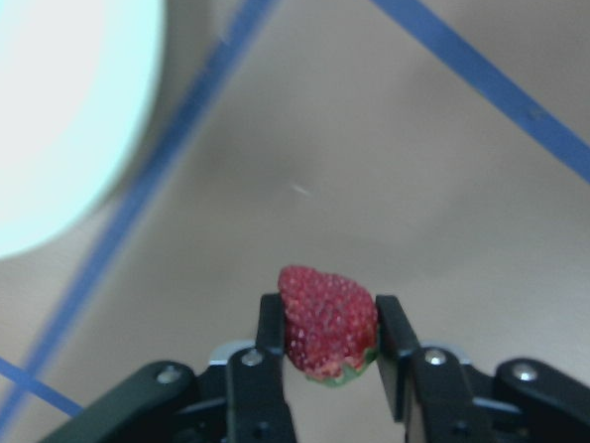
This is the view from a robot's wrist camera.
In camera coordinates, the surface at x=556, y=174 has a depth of 16.8cm.
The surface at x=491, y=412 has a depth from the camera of 9.5cm.
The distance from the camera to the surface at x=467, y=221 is 17.6cm.
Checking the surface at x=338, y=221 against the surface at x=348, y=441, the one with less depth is the surface at x=338, y=221.
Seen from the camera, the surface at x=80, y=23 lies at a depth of 15.5cm.
